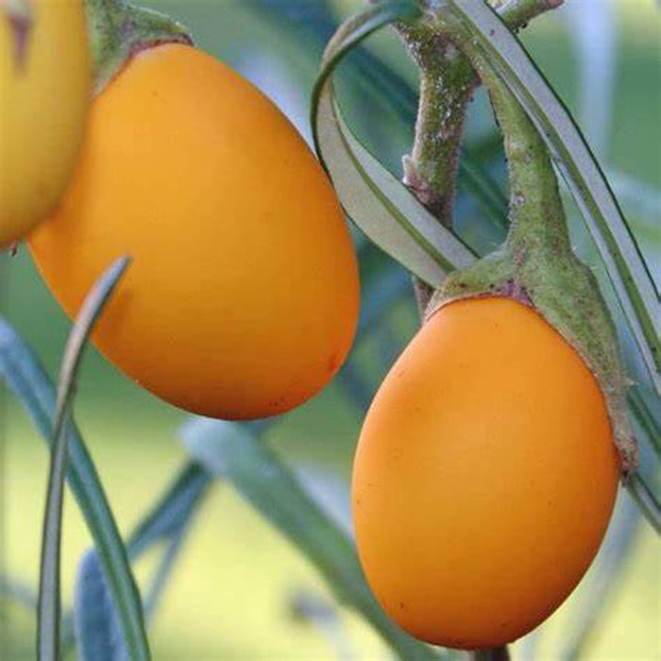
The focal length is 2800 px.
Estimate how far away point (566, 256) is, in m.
0.168
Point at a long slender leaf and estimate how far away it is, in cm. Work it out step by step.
Location: (136, 546)
Edge pixels: (66, 648), (202, 468)
Size in the image = √((202 - 66)² + (648 - 468)²) = 226 px
Physical size ≈ 1.9 cm
Depth = focal length × physical size / size in the image = 2800 × 1.9 / 226 = 23.5 cm
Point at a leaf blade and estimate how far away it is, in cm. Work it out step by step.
Location: (59, 459)
Edge pixels: (40, 657), (116, 261)
Size in the image = √((116 - 40)² + (657 - 261)²) = 403 px
Physical size ≈ 2.3 cm
Depth = focal length × physical size / size in the image = 2800 × 2.3 / 403 = 16.0 cm
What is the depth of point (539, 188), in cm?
16.8
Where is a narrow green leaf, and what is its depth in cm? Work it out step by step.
Location: (294, 518)
Edge pixels: (199, 418), (426, 658)
Size in the image = √((426 - 199)² + (658 - 418)²) = 330 px
Physical size ≈ 2.5 cm
Depth = focal length × physical size / size in the image = 2800 × 2.5 / 330 = 21.2 cm
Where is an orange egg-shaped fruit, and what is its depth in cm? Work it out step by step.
Location: (205, 242)
Edge pixels: (128, 63), (281, 412)
Size in the image = √((281 - 128)² + (412 - 63)²) = 381 px
Physical size ≈ 2.2 cm
Depth = focal length × physical size / size in the image = 2800 × 2.2 / 381 = 16.2 cm
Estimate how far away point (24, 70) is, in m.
0.150
